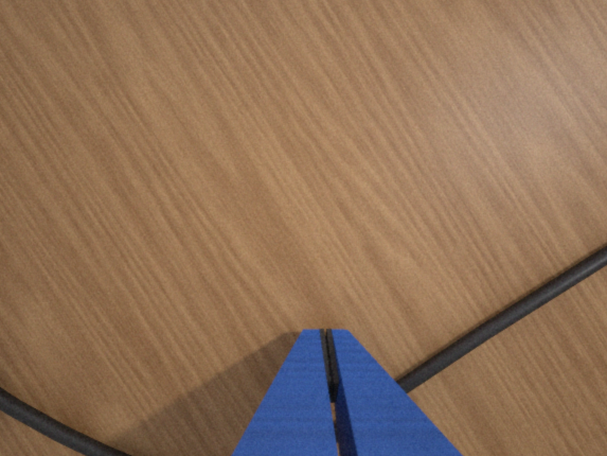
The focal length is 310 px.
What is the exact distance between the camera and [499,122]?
5.16 inches

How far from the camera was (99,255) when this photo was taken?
12.9 cm

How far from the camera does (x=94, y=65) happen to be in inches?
4.99

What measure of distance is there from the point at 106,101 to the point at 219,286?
90 mm

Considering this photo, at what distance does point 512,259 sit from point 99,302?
174 millimetres

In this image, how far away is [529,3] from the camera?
130mm

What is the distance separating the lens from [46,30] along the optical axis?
0.126 meters

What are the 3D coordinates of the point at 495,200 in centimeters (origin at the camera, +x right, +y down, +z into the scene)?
(7.8, -1.1, 13.2)

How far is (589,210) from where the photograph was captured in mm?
133

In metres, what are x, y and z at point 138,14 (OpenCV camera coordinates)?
(-0.068, -0.087, 0.127)

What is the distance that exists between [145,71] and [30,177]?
0.217 feet

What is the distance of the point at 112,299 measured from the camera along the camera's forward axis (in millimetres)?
130

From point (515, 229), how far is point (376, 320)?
0.222 feet

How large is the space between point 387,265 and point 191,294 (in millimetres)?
83

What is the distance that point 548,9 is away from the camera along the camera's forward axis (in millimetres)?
130

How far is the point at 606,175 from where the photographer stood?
13.3cm

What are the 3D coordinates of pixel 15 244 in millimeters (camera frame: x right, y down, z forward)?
(-123, 7, 128)
